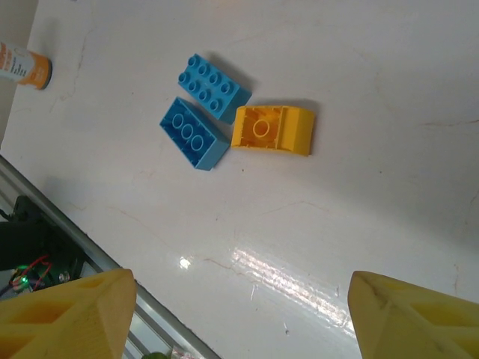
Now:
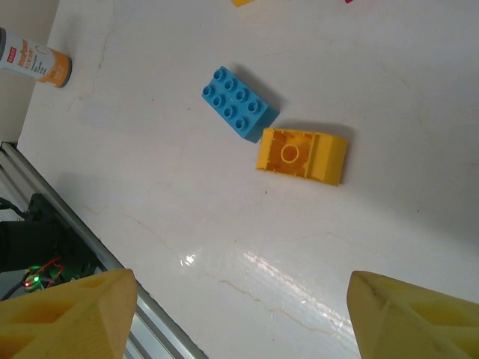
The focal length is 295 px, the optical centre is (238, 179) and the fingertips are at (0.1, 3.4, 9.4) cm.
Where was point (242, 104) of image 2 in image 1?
[216, 87]
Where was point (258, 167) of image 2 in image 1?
[233, 144]
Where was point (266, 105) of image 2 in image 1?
[238, 86]
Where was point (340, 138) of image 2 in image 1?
[306, 111]
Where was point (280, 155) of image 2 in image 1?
[252, 131]
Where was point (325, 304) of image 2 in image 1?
[302, 269]
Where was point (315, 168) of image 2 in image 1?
[285, 139]
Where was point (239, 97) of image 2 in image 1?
[213, 80]
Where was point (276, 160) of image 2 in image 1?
[249, 136]
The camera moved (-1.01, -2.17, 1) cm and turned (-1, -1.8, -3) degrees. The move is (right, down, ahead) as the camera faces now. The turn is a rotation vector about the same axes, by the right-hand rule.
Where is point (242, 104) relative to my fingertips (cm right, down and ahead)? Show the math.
Match in image 1: (216, 87)
Lens distortion: small
Corrected for the turn = (216, 87) rotated by (1, 1.8, 3) degrees = (230, 81)
Parallax in y = 81 - 104 = -23 px
Pixels from centre = 81 - 179 = -98 px
Depth = (focal length * move down - pixels from centre * move ahead) / parallax = (295 * (-2.17) - (-98) * 1) / (-23) = (-640.15 - (-98)) / (-23) = -542.15 / (-23) = 23.6 cm
Right of the camera = (x - centre x) * depth / focal length = (242 - 238) * 23.6 / 295 = 0.3 cm
Down from the camera = (y - centre y) * depth / focal length = (104 - 179) * 23.6 / 295 = -6.0 cm
From the fingertips = (right, down, depth) - fingertips = (0.3, -6.0, 23.6) - (0.1, 3.4, 9.4) = (0.2, -9.4, 14.2) cm
Would the fingertips close on that exact spot? no
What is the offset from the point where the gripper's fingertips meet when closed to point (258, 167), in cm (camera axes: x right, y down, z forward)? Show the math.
Match in image 1: (233, 144)
Lens distortion: small
Corrected for the turn = (233, 144) rotated by (1, 1.8, 3) degrees = (244, 139)
Parallax in y = 139 - 167 = -28 px
Pixels from centre = 139 - 179 = -40 px
Depth = (focal length * move down - pixels from centre * move ahead) / parallax = (295 * (-2.17) - (-40) * 1) / (-28) = (-640.15 - (-40)) / (-28) = -600.15 / (-28) = 21.4 cm
Right of the camera = (x - centre x) * depth / focal length = (258 - 238) * 21.4 / 295 = 1.5 cm
Down from the camera = (y - centre y) * depth / focal length = (167 - 179) * 21.4 / 295 = -0.9 cm
From the fingertips = (right, down, depth) - fingertips = (1.5, -0.9, 21.4) - (0.1, 3.4, 9.4) = (1.4, -4.3, 12.0) cm
Would the fingertips close on that exact spot? no
